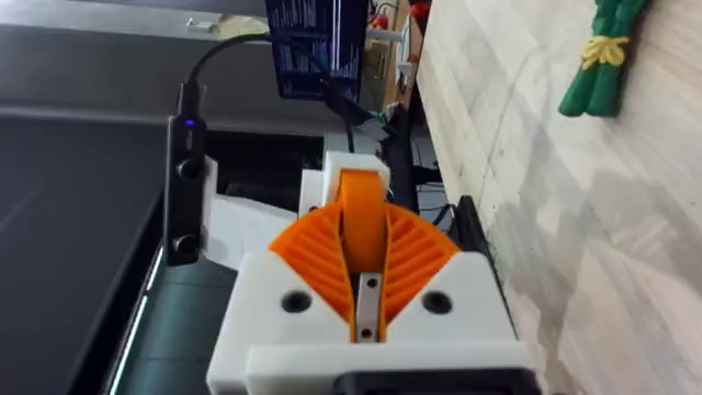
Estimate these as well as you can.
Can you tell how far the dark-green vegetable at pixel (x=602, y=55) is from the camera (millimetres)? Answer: Around 242 mm.
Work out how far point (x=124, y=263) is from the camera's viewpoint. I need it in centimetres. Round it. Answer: 235 cm from the camera.
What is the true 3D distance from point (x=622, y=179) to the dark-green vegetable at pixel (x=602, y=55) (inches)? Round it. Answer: It comes to 3 in.
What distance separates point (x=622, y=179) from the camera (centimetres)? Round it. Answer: Somewhere near 25 cm.
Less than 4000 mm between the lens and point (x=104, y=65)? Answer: yes
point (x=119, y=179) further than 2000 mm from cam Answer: yes
